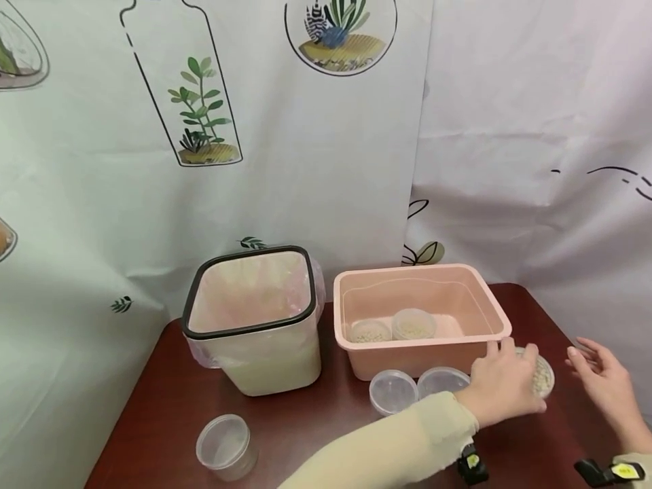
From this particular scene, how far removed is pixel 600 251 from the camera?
57.4cm

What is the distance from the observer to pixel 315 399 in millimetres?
664

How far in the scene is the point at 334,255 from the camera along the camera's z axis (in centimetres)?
76.3

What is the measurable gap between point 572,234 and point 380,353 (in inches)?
18.75

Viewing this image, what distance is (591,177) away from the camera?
537 mm

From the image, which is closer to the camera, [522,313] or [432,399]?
[432,399]

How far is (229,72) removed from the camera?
0.492m

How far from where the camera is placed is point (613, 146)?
48.8 cm

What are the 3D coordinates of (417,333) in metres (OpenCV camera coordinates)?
(0.189, 0.205, 0.637)

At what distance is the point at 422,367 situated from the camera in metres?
0.600

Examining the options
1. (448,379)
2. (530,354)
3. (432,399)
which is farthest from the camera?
(448,379)

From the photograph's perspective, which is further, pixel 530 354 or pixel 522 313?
pixel 522 313

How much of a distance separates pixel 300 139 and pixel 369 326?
17.98 inches

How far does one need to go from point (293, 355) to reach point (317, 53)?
548mm

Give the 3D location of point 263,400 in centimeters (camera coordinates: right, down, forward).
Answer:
(-13.2, 36.6, 66.8)

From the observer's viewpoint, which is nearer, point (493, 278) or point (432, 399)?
point (432, 399)

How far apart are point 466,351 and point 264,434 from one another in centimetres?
43.5

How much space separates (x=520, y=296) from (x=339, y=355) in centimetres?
51.6

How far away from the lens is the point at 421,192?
0.682 metres

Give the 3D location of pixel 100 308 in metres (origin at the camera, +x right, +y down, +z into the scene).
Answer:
(-0.427, 0.135, 0.615)

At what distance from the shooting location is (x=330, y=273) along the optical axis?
31.43 inches

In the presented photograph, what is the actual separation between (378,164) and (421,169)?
0.091 m

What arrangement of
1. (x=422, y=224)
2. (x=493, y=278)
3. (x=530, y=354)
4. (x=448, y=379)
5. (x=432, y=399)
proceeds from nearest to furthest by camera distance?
(x=432, y=399), (x=530, y=354), (x=448, y=379), (x=422, y=224), (x=493, y=278)
